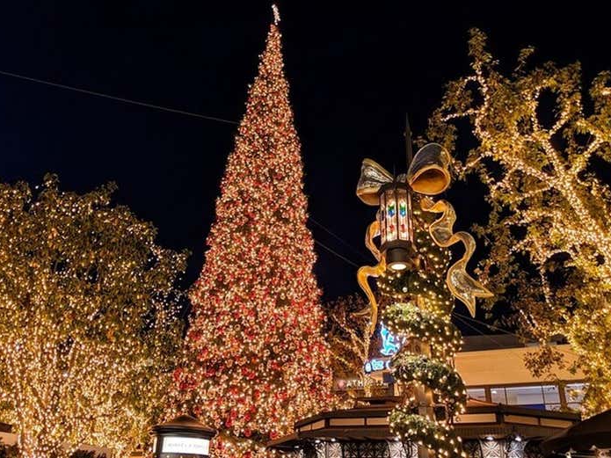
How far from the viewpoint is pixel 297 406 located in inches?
505

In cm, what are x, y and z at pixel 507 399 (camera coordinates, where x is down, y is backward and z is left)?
(559, -1738, -662)

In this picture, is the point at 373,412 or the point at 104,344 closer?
the point at 373,412

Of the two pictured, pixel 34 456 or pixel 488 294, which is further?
pixel 34 456

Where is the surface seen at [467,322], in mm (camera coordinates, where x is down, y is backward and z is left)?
(4025, -22862, -6979)

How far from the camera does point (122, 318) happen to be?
534 inches

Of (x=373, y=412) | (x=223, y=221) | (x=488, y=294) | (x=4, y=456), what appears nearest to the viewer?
(x=488, y=294)

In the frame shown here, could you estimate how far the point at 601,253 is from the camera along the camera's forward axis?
9017 mm

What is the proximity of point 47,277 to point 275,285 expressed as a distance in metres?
5.57

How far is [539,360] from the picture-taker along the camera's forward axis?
37.5 ft

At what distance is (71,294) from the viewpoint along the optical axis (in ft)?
41.1

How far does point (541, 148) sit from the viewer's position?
1008cm

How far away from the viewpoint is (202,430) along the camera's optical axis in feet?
28.4

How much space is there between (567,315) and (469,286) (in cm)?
419

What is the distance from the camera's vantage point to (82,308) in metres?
12.6

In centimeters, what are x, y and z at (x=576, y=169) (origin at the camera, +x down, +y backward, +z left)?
(-104, -927, -471)

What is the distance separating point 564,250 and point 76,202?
11085 millimetres

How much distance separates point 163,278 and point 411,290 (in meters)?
9.49

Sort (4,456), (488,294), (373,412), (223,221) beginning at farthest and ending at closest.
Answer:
(223,221) > (4,456) > (373,412) > (488,294)

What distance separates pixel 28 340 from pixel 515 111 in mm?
11515

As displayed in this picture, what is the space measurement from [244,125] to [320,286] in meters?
13.3

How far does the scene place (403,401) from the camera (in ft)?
22.2
